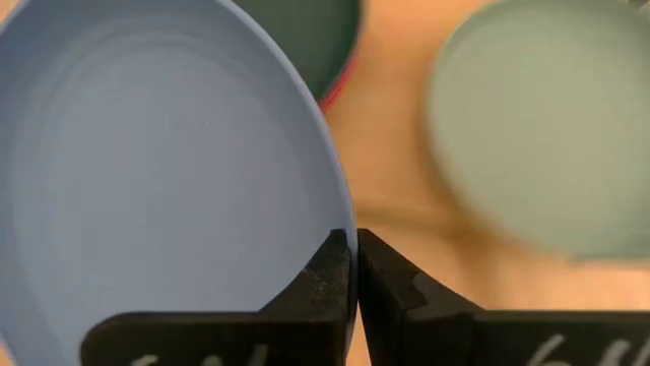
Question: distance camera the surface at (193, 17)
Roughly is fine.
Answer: Around 0.12 meters.

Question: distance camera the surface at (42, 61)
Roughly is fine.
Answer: Around 0.14 meters.

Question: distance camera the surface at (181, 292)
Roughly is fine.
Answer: Around 0.13 meters.

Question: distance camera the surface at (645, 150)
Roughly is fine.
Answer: Around 0.21 meters.

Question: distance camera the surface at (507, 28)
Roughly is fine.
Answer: Around 0.23 meters.

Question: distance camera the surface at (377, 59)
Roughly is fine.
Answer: Around 0.25 meters.

